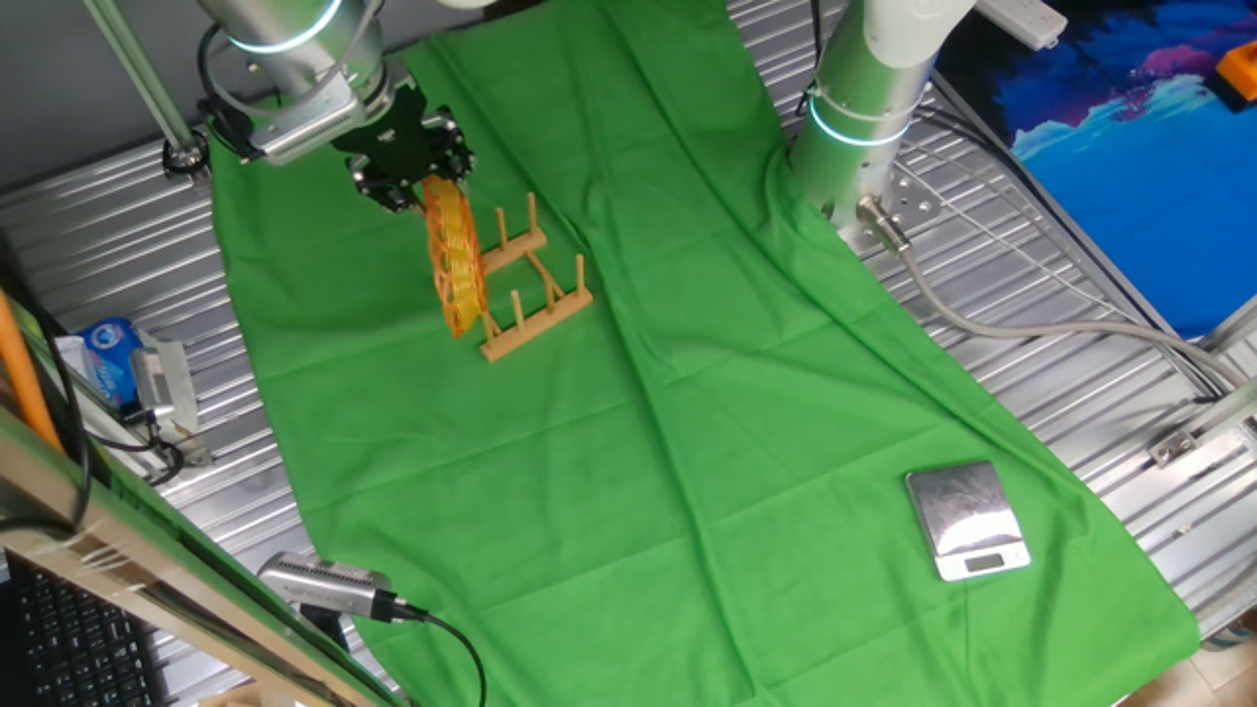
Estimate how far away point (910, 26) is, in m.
0.92
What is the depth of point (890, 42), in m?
0.94
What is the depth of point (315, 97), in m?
0.71
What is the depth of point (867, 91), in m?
1.01
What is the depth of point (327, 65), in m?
0.69
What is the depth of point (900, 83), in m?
1.00
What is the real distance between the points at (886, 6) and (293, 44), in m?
0.56
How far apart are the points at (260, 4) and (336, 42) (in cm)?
6.9
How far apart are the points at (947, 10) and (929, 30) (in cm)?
2.7
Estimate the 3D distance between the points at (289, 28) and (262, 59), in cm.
5.4
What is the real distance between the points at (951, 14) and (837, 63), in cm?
13.5
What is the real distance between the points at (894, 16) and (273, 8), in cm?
59.1
